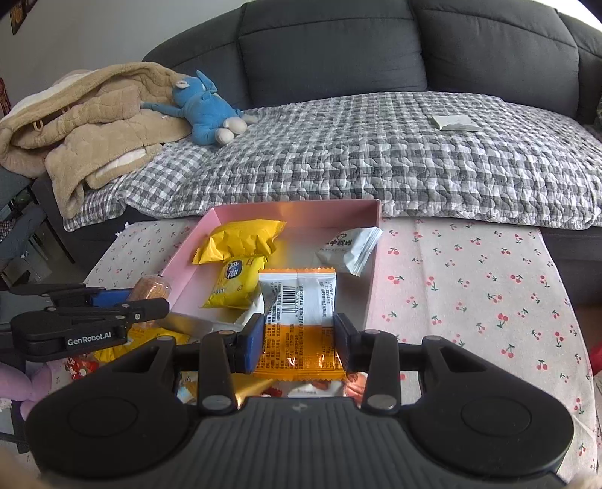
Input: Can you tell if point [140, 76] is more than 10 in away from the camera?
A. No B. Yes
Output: B
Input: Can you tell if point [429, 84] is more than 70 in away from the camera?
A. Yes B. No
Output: B
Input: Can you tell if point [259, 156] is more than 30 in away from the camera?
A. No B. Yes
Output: A
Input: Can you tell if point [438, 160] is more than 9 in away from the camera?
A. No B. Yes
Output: B
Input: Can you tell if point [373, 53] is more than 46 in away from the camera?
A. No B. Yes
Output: A
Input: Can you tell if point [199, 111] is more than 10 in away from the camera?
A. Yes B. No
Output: A
